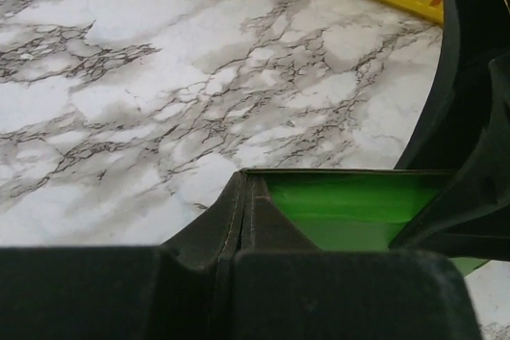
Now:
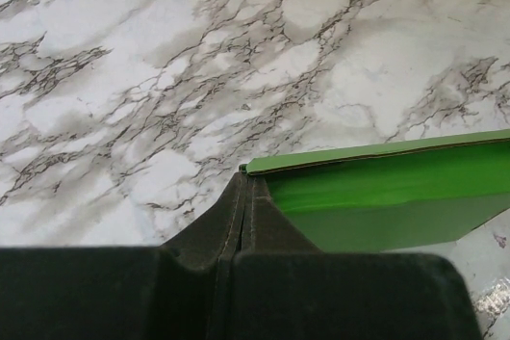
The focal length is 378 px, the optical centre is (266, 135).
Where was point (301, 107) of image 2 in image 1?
[341, 131]
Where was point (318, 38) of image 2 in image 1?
[356, 70]
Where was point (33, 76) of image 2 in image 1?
[80, 61]
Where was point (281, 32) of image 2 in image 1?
[322, 59]
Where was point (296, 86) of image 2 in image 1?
[337, 111]
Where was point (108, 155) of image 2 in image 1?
[155, 150]
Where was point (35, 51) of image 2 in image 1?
[83, 37]
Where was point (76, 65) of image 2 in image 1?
[125, 58]
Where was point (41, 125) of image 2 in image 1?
[88, 111]
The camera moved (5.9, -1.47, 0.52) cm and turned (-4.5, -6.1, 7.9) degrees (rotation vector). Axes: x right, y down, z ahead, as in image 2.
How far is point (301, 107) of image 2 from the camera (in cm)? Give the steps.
In image 1: (341, 131)
Lens distortion: small
With the camera's turn undone = (341, 131) rotated by (4.5, 6.1, -7.9) degrees = (381, 87)
Parallax in x = 381 − 301 = 80 px
Pixels from centre = 381 − 266 = 115 px
Depth = (focal length × move right − pixels from centre × move ahead) / parallax = (378 × 5.9 − 115 × 0.52) / 80 = (2230.2 − 59.8) / 80 = 2170.4 / 80 = 27.1 cm
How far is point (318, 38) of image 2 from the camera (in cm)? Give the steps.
In image 1: (356, 70)
Lens distortion: small
With the camera's turn undone = (356, 70) rotated by (4.5, 6.1, -7.9) degrees = (389, 21)
Parallax in x = 389 − 318 = 71 px
Pixels from centre = 389 − 266 = 123 px
Depth = (focal length × move right − pixels from centre × move ahead) / parallax = (378 × 5.9 − 123 × 0.52) / 71 = (2230.2 − 63.96) / 71 = 2166.24 / 71 = 30.5 cm
